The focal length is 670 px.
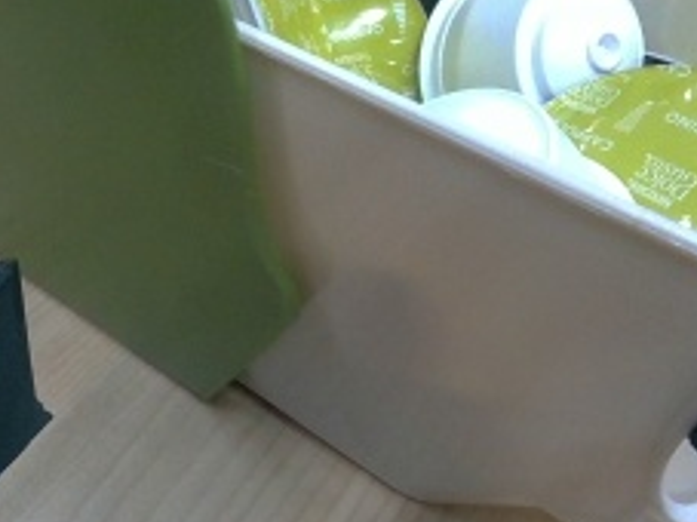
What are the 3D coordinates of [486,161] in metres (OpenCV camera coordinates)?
(0.015, -0.011, 0.075)

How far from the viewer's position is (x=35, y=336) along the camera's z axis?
0.627ft

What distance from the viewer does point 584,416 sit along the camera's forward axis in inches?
3.72

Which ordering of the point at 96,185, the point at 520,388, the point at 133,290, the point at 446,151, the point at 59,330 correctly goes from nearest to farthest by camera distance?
the point at 446,151 → the point at 520,388 → the point at 96,185 → the point at 133,290 → the point at 59,330

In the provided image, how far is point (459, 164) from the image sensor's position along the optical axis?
0.254 ft

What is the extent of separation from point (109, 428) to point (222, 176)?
0.100 metres

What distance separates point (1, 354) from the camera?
75 millimetres

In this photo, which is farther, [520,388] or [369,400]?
[369,400]

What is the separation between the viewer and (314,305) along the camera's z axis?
0.129 metres

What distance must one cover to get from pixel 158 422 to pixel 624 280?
0.137 metres

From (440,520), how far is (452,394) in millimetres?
71

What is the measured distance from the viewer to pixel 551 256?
7.9cm

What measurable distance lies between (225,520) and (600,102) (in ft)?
0.422

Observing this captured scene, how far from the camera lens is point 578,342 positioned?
86 mm

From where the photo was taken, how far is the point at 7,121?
0.140m

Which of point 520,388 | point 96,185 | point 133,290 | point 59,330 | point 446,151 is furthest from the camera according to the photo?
point 59,330

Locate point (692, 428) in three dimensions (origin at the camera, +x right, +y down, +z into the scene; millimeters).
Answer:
(42, 21, 86)

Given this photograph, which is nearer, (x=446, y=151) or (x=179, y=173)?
(x=446, y=151)

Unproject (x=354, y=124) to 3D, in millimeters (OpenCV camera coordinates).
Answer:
(1, -17, 82)

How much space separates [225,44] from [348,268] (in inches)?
1.46

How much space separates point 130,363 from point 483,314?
12.7 centimetres

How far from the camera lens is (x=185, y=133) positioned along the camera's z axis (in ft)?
0.348

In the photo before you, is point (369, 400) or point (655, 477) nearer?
point (655, 477)
